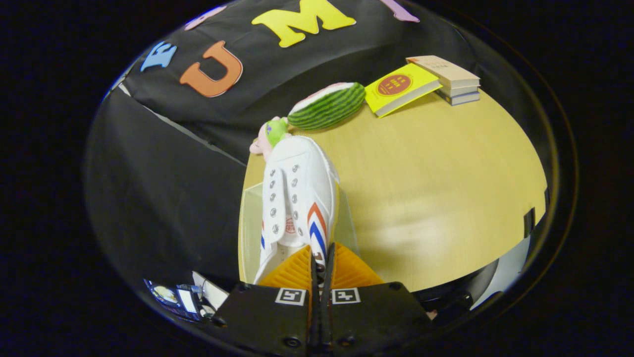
How far away does the storage box near (x=247, y=228) sit from the point where this was shot? Spell it out.
Answer: thirty-two centimetres
Measure the straight-line distance from the point at (x=430, y=191) to the yellow book near (x=400, y=88). Spell it out.
Answer: thirty-eight centimetres
How far does the point at (x=191, y=141) lie from the point of view of this shot? Spell it out.
Answer: sixty-nine centimetres
Give me the range from the camera to the point at (x=346, y=175). Spell it out.
Answer: forty-four centimetres
So is the watermelon-slice plush near (x=327, y=105) further from the camera than 20 centimetres, would you say? (Y/N)
Answer: Y
Looking at this photo, what's the depth of the yellow book near (x=400, y=88)? Spell it out.
Answer: thirty-nine centimetres
